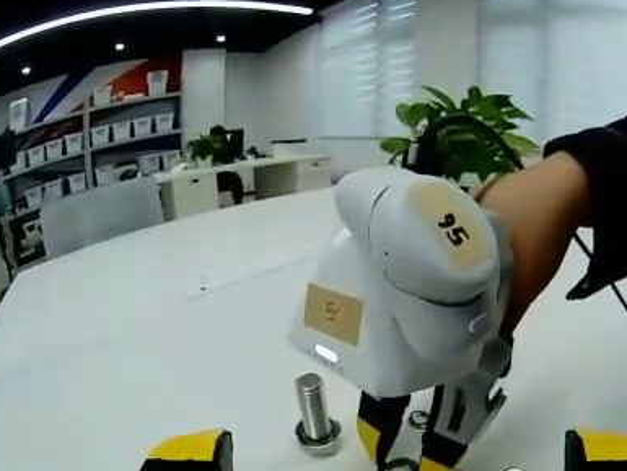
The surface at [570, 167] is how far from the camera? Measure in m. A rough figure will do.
About 0.14 m.
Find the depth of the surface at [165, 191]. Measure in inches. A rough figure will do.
110 in from the camera.
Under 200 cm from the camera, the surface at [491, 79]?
No
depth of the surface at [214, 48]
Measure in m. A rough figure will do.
Depth: 4.94 m.
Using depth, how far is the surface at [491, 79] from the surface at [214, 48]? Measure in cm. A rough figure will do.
I'd say 438 cm.
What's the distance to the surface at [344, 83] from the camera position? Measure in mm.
Looks like 3987 mm.
